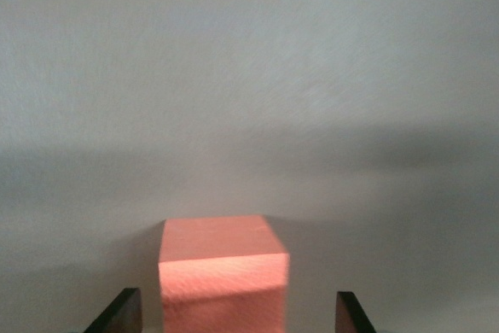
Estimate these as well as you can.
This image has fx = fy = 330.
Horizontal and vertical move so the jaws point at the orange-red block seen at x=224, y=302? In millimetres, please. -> Go 5 mm to the left and 12 mm up.
